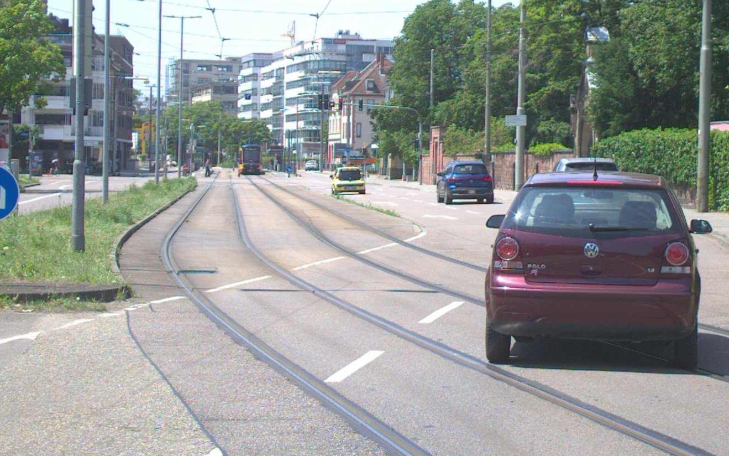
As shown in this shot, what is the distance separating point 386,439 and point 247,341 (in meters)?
5.64

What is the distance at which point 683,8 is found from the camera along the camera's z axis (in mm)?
65326

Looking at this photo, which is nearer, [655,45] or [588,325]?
[588,325]

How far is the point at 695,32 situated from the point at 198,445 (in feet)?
186

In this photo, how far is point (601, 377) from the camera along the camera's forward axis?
13.4m

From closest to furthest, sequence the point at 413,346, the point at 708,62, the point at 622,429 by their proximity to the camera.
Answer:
the point at 622,429
the point at 413,346
the point at 708,62

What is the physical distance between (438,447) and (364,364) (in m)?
4.02

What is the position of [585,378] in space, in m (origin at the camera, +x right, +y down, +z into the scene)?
(1.57, 1.06, 13.42)

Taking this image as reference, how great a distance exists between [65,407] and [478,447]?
275 cm

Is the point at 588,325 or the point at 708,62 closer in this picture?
the point at 588,325

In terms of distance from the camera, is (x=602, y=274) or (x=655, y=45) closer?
(x=602, y=274)

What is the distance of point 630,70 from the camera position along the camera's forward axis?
68848 millimetres

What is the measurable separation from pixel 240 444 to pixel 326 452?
571 mm

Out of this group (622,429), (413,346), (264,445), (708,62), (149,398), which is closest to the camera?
(264,445)

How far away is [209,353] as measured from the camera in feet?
48.3

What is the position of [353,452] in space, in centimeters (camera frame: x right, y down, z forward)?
(-6, 115, 984)

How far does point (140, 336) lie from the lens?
53.0 ft

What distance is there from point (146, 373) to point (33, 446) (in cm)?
347

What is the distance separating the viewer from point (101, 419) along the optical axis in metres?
11.0

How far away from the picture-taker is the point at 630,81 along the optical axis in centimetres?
6892

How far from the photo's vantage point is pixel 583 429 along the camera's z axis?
1085 centimetres

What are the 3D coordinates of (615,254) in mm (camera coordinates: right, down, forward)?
(1781, 185, 13382)

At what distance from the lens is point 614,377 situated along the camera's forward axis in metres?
13.4
